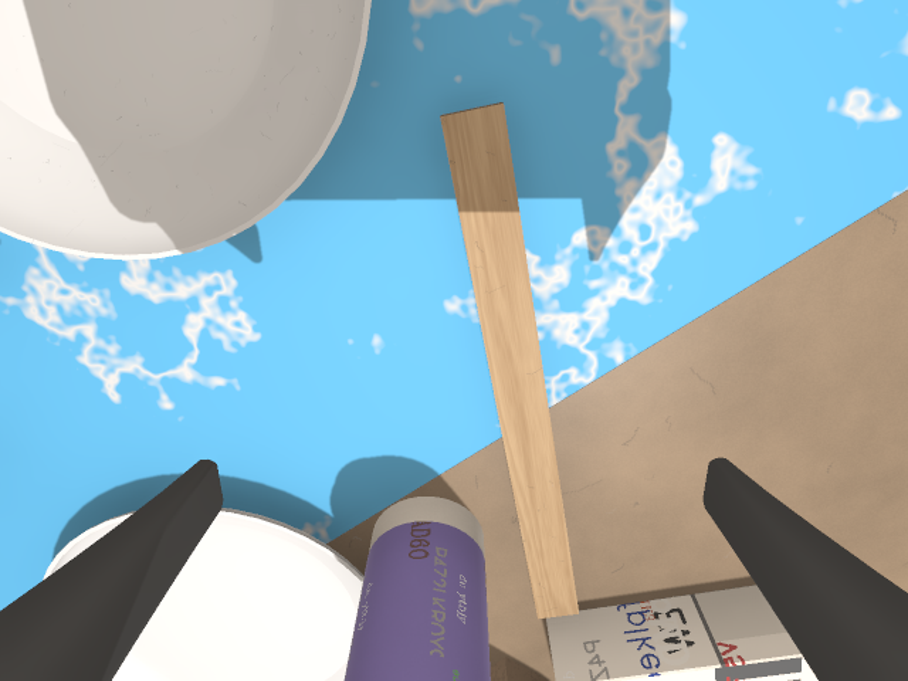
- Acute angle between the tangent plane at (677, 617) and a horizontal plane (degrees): 90
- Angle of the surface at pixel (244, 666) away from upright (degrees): 90
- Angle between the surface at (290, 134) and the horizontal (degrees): 31
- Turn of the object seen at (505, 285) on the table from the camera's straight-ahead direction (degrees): 13
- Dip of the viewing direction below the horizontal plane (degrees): 64
